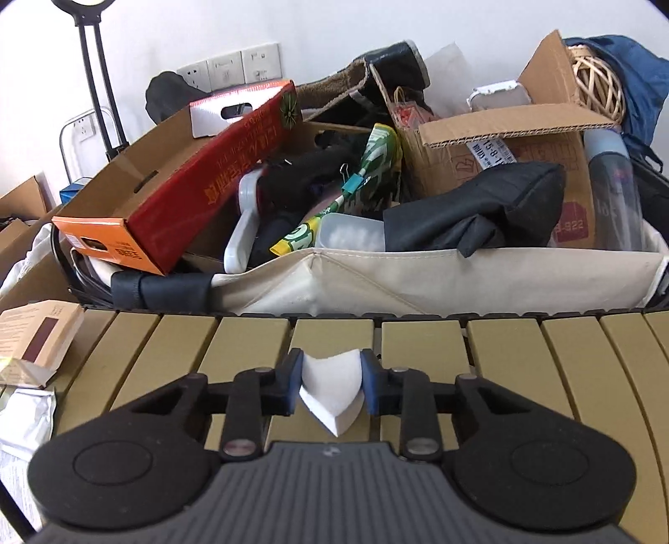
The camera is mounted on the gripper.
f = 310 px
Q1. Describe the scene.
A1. A black gripper holds a small white piece over a tan slatted surface. Behind it, a large cream fabric container is crammed with cardboard boxes, dark fabric items and other clutter. A white wall with sockets is in the background.

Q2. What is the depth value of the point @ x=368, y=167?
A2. Roughly 31.3 centimeters.

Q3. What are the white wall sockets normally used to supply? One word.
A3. Electricity

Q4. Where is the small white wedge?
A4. It is between the gripper's two fingers, above the slatted tan surface.

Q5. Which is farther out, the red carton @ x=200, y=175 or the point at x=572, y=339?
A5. The farther one is the red carton @ x=200, y=175.

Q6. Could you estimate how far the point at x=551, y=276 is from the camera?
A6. About 20.3 centimeters from the camera.

